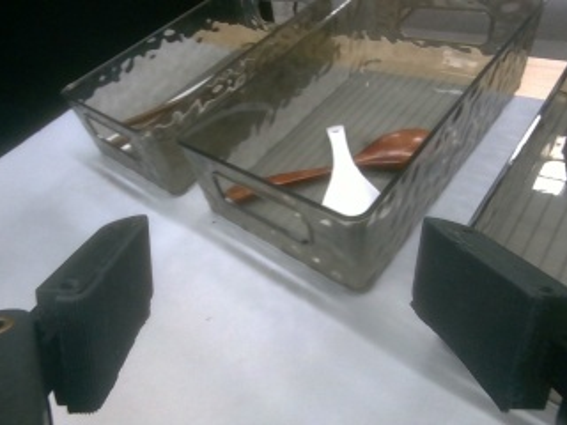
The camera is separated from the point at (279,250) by 28 cm.
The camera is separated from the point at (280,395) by 22 cm.
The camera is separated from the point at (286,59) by 33 cm.
